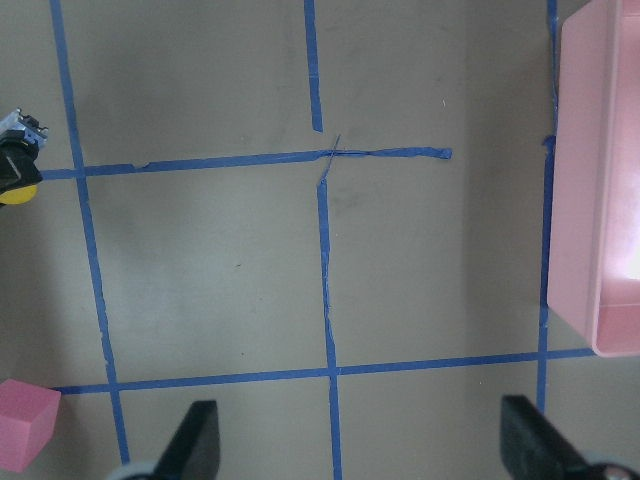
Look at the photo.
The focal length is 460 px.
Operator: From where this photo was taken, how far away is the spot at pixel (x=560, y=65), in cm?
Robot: Estimated at 45.7 cm.
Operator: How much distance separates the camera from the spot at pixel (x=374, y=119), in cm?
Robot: It's 46.4 cm away.
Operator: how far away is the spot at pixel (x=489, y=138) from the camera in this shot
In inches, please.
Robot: The spot at pixel (x=489, y=138) sits about 18.6 in away.
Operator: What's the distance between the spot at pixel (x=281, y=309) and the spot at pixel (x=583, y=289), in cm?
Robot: Looks like 29.3 cm.
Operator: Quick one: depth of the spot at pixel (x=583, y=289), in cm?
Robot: About 42.2 cm from the camera.
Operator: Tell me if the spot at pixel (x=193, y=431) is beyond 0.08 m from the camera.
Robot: Yes
